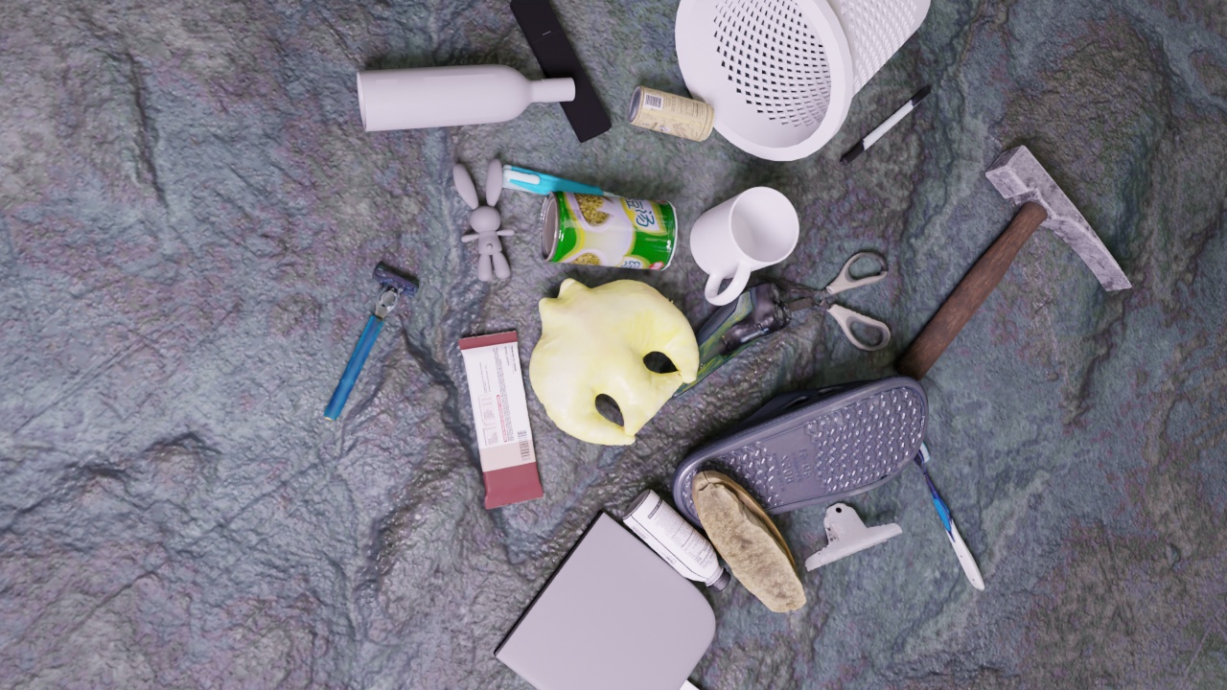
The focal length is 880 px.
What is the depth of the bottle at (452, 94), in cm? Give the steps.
Edge pixels: (359, 102), (575, 89)
True span across the line of sight ≈ 19.9 cm
Span in pixels = sqrt((575 - 359)^2 + (102 - 89)^2) = 216 px
Depth = focal length * true span / span in pixels = 880 * 19.9 / 216 = 81.1 cm
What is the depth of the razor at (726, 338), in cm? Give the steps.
Edge pixels: (677, 391), (789, 318)
True span across the line of sight ≈ 13.1 cm
Span in pixels = sqrt((789 - 677)^2 + (391 - 318)^2) = 134 px
Depth = focal length * true span / span in pixels = 880 * 13.1 / 134 = 86.0 cm
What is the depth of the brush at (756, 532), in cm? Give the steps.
Edge pixels: (701, 471), (796, 610)
True span across the line of sight ≈ 16.0 cm
Span in pixels = sqrt((796 - 701)^2 + (610 - 471)^2) = 168 px
Depth = focal length * true span / span in pixels = 880 * 16.0 / 168 = 83.8 cm
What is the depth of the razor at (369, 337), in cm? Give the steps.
Edge pixels: (402, 274), (324, 416)
True span across the line of sight ≈ 14.4 cm
Span in pixels = sqrt((402 - 324)^2 + (416 - 274)^2) = 162 px
Depth = focal length * true span / span in pixels = 880 * 14.4 / 162 = 78.2 cm
